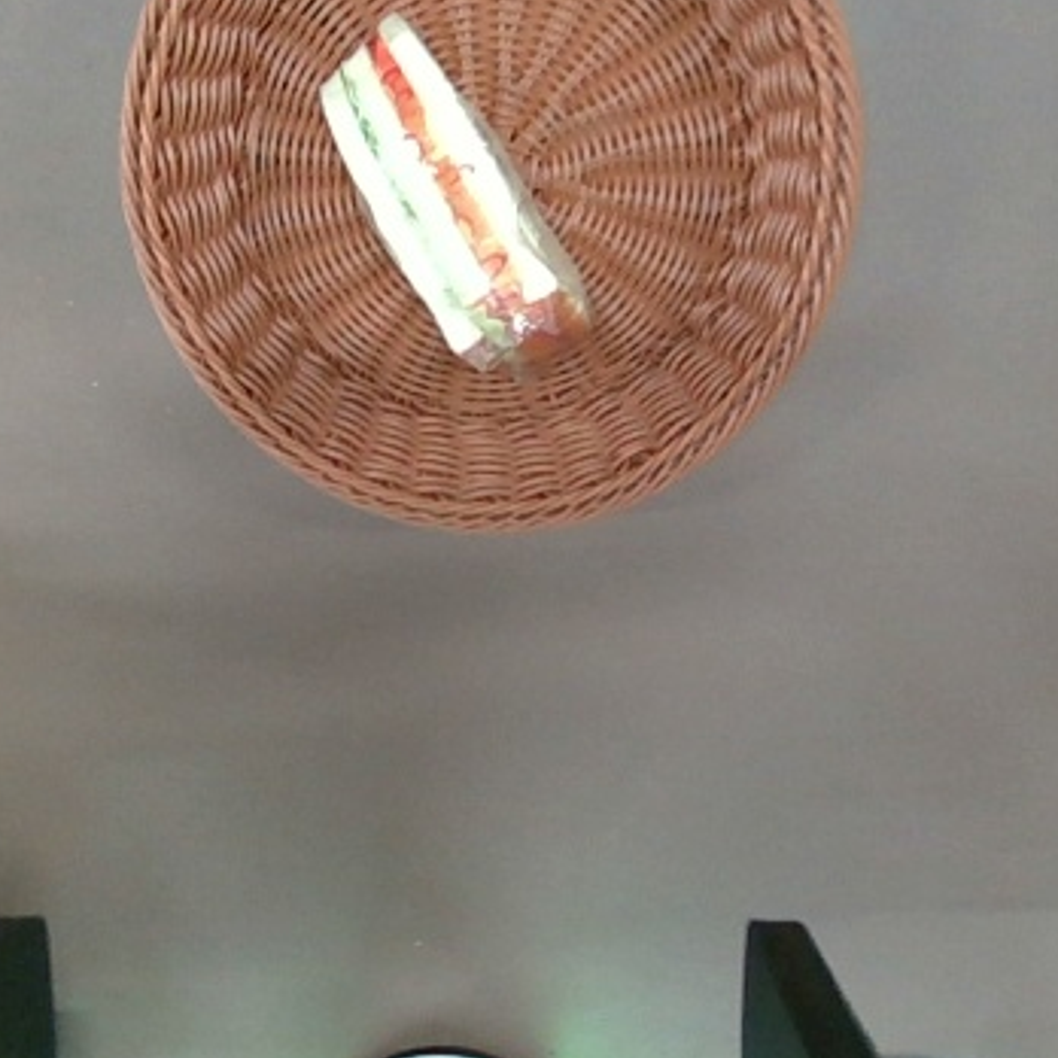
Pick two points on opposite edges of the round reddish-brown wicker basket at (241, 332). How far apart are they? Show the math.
Physical size ≈ 29.2 cm
Edge pixels: (123, 171), (858, 171)
Size in the image = 858 - 123 = 735 px
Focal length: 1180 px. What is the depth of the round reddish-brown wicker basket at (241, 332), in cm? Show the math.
Depth = focal length · physical size / size in the image = 1180 · 29.2 / 735 = 46.9 cm
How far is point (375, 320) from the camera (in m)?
0.533
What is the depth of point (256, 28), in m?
0.487
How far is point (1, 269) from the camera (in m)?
0.541
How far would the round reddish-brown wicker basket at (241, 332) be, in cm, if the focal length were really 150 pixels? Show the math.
Depth = focal length · physical size / size in the image = 150 · 29.2 / 735 = 6.0 cm
